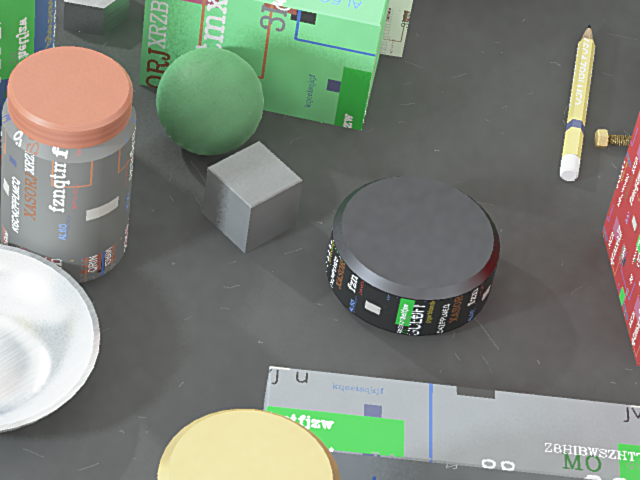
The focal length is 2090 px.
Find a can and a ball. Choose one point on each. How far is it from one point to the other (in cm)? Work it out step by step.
Can: at (412, 255), depth: about 103.1 cm
Ball: at (209, 101), depth: about 107.1 cm
Offset across the image: about 12.9 cm
Depth offset = 107.1 - 103.1 = 4.0 cm
Total distance = sqrt(offset across the image^2 + depth offset^2) = sqrt(12.9^2 + 4.0^2) = 13.5 cm
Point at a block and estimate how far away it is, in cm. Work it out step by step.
Pixel: (252, 196)
Edges: (216, 163), (287, 229)
Span in the image = sqrt((287 - 216)^2 + (229 - 163)^2) = 97 px
Actual span: about 5.2 cm
Distance from the camera = focal length * actual span / span in the image = 2090 * 5.2 / 97 = 112.0 cm
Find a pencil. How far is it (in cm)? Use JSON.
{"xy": [578, 107], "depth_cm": 116.0}
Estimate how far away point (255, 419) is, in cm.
85.3
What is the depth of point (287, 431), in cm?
85.0
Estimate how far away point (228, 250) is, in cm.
106.6
